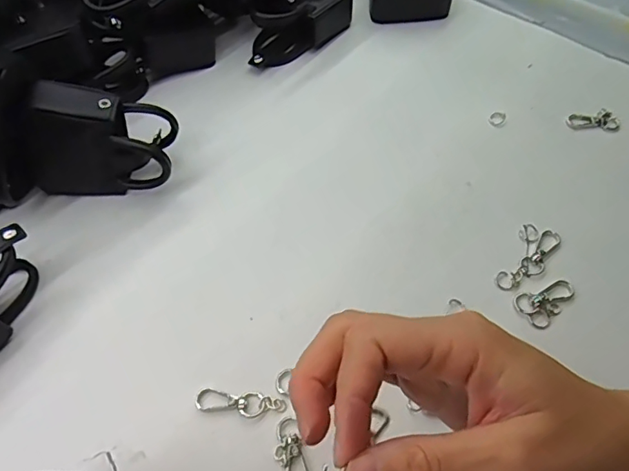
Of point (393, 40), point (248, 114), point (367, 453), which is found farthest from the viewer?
point (393, 40)

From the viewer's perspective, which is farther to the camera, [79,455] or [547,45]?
[547,45]

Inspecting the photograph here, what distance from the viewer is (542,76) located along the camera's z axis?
1.454 ft

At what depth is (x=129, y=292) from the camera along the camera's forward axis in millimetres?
363

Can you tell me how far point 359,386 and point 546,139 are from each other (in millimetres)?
311

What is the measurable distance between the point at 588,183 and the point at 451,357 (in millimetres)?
267

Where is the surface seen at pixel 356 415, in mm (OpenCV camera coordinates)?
(14, 61, 174)

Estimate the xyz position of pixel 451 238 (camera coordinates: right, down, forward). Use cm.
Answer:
(9.9, 0.2, 36.9)

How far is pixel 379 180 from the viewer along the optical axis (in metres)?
0.40

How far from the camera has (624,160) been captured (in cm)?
39.2

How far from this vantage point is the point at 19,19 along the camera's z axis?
0.40 metres

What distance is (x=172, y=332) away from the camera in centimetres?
35.1

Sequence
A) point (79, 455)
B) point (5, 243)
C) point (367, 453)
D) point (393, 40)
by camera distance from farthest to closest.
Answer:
point (393, 40) → point (5, 243) → point (79, 455) → point (367, 453)

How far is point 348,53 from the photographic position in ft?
1.54

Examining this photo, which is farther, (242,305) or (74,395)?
(242,305)

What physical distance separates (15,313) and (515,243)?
0.33 meters

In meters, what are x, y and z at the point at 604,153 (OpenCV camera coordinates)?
(0.223, -0.064, 0.396)

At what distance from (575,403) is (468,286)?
0.552 feet

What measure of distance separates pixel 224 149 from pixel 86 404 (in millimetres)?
212

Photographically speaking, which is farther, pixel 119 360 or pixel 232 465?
pixel 119 360

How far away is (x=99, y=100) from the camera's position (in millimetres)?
347

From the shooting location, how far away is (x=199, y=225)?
0.39 m

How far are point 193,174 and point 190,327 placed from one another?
12.1 cm
